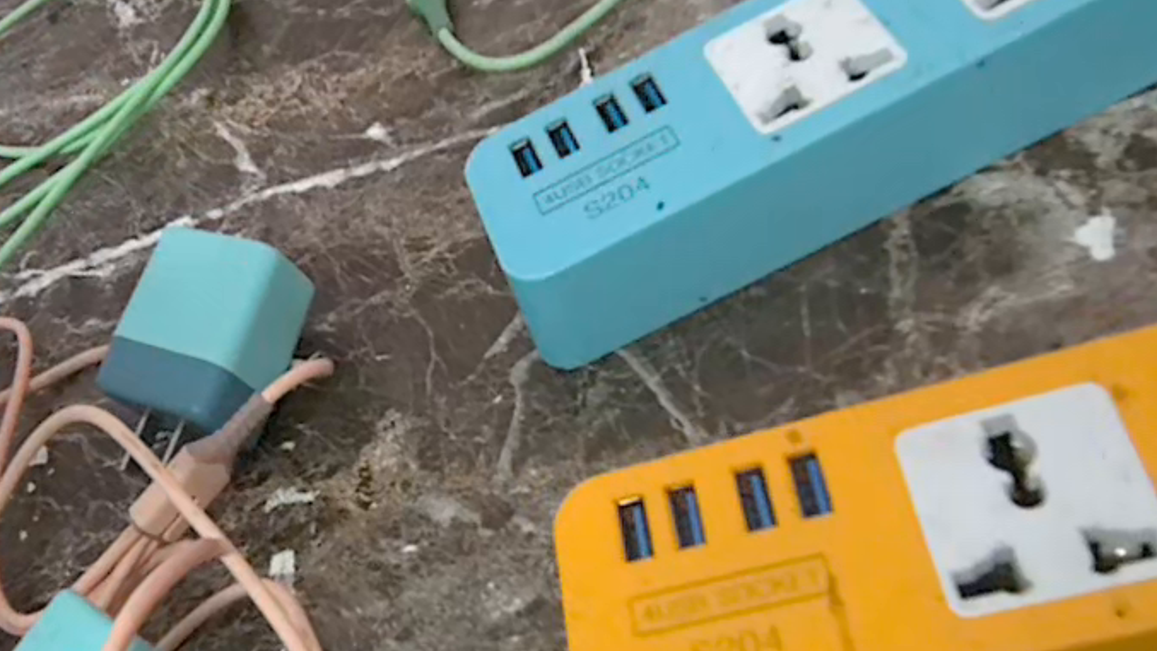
How wide must the gripper open to fit around the teal charger block seen at (x=217, y=308)? (in centimeters)
4.4 cm
Between the blue power strip and the teal charger block seen at (x=217, y=308), what's closest to the camera?
the blue power strip
